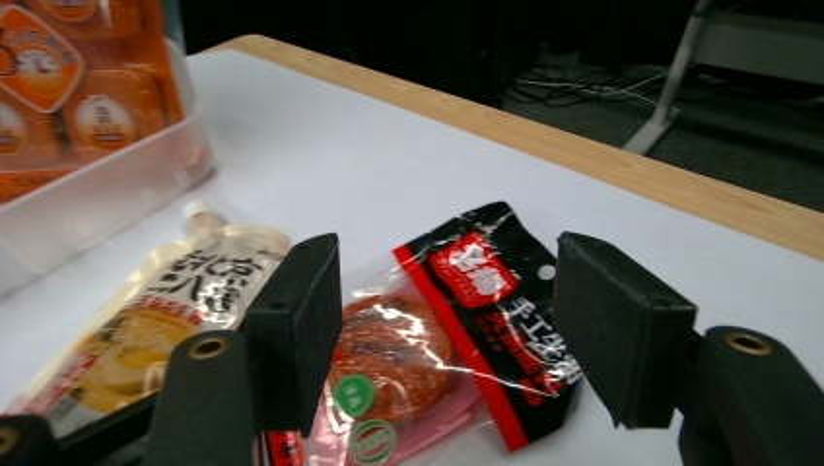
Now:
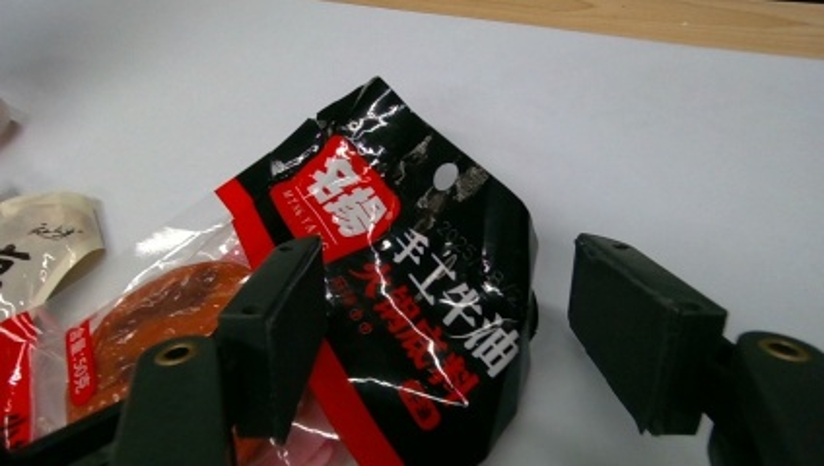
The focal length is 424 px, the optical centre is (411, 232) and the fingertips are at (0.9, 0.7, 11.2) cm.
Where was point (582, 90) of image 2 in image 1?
[619, 228]
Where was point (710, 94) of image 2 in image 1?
[700, 249]
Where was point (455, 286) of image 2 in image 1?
[550, 334]
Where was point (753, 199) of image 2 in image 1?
[719, 318]
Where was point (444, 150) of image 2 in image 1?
[545, 257]
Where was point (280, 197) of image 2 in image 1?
[435, 262]
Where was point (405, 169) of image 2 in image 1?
[519, 262]
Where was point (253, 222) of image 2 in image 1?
[419, 275]
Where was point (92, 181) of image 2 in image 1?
[281, 222]
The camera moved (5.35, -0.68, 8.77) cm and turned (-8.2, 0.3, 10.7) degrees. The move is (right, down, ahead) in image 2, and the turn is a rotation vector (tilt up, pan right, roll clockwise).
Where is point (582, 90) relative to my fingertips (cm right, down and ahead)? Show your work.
Same point in image 1: (619, 228)
Lens distortion: small
With the camera's turn undone = (619, 228) rotated by (8.2, -0.3, -10.7) degrees = (610, 128)
Shift in y = 128 − 90 = 38 px
Pixels from centre = 128 − 232 = -104 px
Depth = (focal length × move down − pixels from centre × move ahead) / shift = (424 × (-0.68) − (-104) × 8.77) / 38 = (-288.32 − (-912.08)) / 38 = 623.76 / 38 = 16.4 cm
Right of the camera = (x − centre x) × depth / focal length = (582 − 411) × 16.4 / 424 = 6.6 cm
Down from the camera = (y − centre y) × depth / focal length = (90 − 232) × 16.4 / 424 = -5.5 cm
Offset = (right, down, depth) − fingertips = (6.6, -5.5, 16.4) − (0.9, 0.7, 11.2) = (5.7, -6.2, 5.2) cm
Between the fingers? no
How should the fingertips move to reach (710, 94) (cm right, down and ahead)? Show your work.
Same point in image 1: (700, 249)
Lens distortion: small
With the camera's turn undone = (700, 249) rotated by (8.2, -0.3, -10.7) degrees = (693, 134)
Shift in y = 134 − 94 = 40 px
Pixels from centre = 134 − 232 = -98 px
Depth = (focal length × move down − pixels from centre × move ahead) / shift = (424 × (-0.68) − (-98) × 8.77) / 40 = (-288.32 − (-859.46)) / 40 = 571.14 / 40 = 14.3 cm
Right of the camera = (x − centre x) × depth / focal length = (710 − 411) × 14.3 / 424 = 10.1 cm
Down from the camera = (y − centre y) × depth / focal length = (94 − 232) × 14.3 / 424 = -4.7 cm
Offset = (right, down, depth) − fingertips = (10.1, -4.7, 14.3) − (0.9, 0.7, 11.2) = (9.2, -5.4, 3.1) cm
Between the fingers? no
